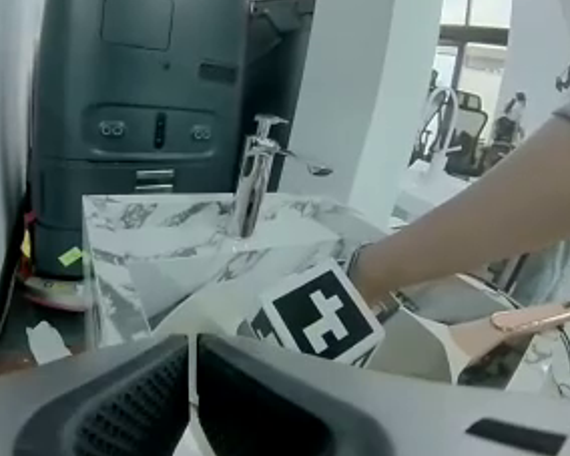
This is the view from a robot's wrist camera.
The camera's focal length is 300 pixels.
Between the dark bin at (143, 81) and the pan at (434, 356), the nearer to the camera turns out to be the pan.
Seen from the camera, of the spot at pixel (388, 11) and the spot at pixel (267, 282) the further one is the spot at pixel (388, 11).
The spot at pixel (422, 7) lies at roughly 61.4 cm from the camera.
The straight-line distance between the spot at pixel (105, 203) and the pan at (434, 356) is 43.9 cm.
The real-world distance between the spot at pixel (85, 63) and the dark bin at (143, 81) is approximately 14.2 cm.
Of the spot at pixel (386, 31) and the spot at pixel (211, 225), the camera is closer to the spot at pixel (211, 225).
